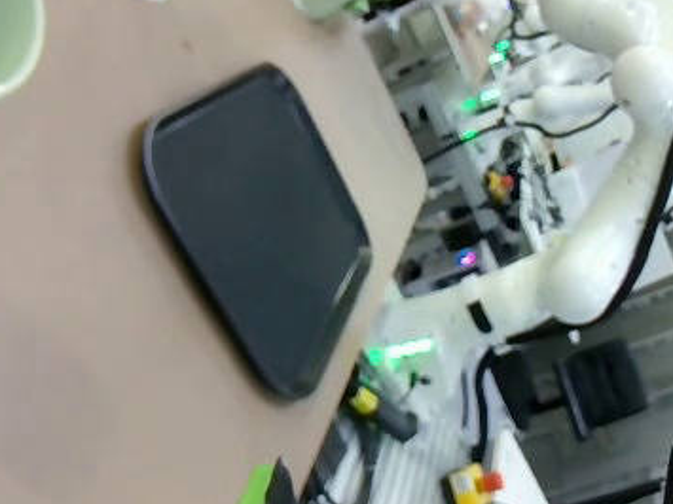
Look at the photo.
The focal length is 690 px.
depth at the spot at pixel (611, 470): 130.5 inches
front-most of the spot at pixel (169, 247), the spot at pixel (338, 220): the spot at pixel (169, 247)
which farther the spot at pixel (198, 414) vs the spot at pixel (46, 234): the spot at pixel (198, 414)
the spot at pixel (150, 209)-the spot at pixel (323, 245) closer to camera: the spot at pixel (150, 209)
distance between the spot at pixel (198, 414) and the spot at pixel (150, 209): 6.0 inches
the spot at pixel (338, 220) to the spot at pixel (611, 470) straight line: 123.0 inches
